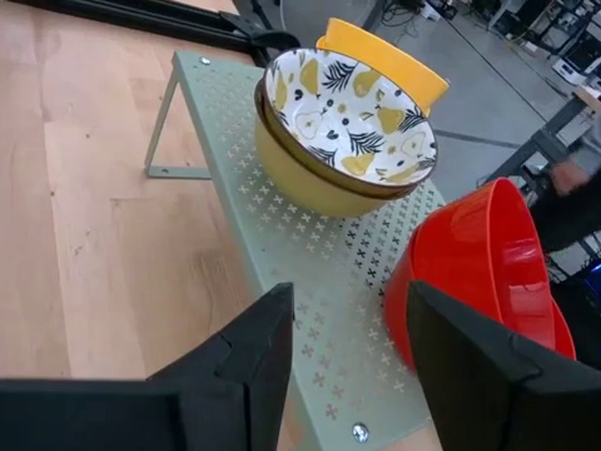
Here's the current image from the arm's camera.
What's the distance to the red bowl located at <481, 271> from the camera position? Answer: 7.2 inches
If I'm looking through this camera, how far away is the rack located at <318, 301>? Answer: 9.3 inches
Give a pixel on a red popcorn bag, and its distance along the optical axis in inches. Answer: no red popcorn bag in this image
